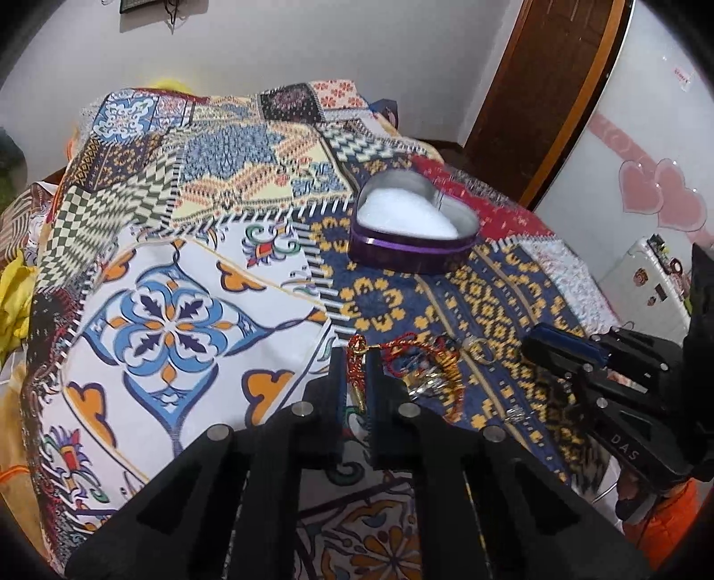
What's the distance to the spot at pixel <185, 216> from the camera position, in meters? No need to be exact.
0.20 meters.

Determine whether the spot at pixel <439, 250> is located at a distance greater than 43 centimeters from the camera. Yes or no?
No.

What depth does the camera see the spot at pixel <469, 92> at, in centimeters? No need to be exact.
154 centimeters.

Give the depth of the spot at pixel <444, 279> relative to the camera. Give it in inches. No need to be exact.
8 inches.

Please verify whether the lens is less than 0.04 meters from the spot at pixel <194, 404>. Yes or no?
No.

